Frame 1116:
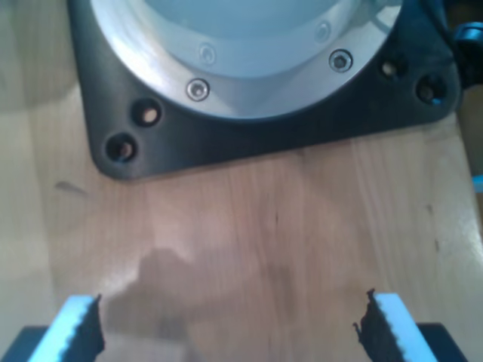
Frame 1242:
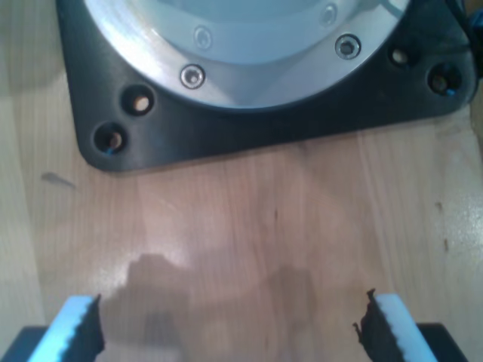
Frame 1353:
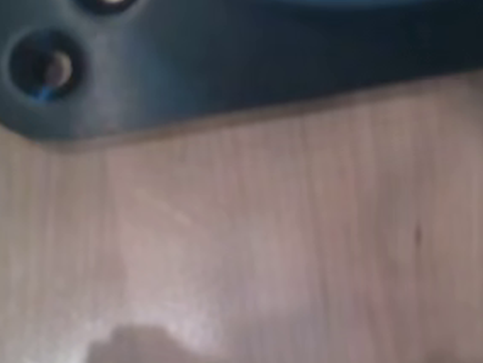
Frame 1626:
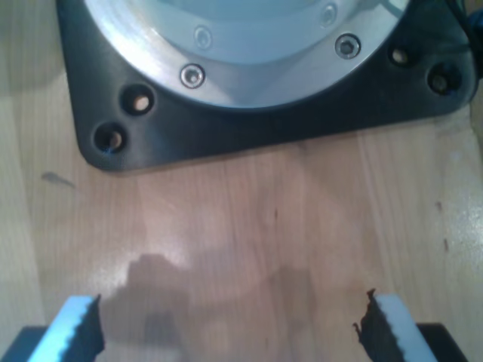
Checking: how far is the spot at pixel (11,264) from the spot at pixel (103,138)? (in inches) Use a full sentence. In the real scene, the spot at pixel (11,264) and the spot at pixel (103,138) are separated by 2.3 in, point to point.
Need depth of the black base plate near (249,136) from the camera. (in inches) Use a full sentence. The distance between the camera and the black base plate near (249,136) comes out to 6.8 in.
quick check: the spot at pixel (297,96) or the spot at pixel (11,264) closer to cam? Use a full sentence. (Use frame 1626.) When the spot at pixel (297,96) and the spot at pixel (11,264) are compared by distance to the camera, the closer is the spot at pixel (297,96).
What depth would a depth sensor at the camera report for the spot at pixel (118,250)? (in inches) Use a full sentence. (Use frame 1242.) From the look of it, the spot at pixel (118,250) is 6.9 in from the camera.
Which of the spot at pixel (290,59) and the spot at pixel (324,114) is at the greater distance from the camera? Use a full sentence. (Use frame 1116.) Between the spot at pixel (290,59) and the spot at pixel (324,114), the greater distance from the camera belongs to the spot at pixel (324,114).
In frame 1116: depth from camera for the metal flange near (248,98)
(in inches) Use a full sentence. The z-distance from the camera to the metal flange near (248,98) is 6.4 in.
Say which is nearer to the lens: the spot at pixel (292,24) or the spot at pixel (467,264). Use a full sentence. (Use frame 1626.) Of the spot at pixel (292,24) and the spot at pixel (467,264), the one in front from the camera's view is the spot at pixel (292,24).
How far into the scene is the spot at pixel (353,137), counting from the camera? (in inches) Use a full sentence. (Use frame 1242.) The range from the camera to the spot at pixel (353,137) is 6.9 in.
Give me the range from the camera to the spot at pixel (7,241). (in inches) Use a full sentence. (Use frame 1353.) Looking through the camera, the spot at pixel (7,241) is about 7.1 in away.
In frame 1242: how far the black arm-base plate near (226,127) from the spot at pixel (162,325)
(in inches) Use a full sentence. The segment joining the black arm-base plate near (226,127) and the spot at pixel (162,325) has a length of 3.1 in.
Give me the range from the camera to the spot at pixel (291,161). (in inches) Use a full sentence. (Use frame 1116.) The estimated depth of the spot at pixel (291,161) from the camera is 7.3 in.
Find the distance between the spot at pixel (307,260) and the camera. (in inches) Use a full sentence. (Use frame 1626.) From the look of it, the spot at pixel (307,260) is 6.8 in from the camera.
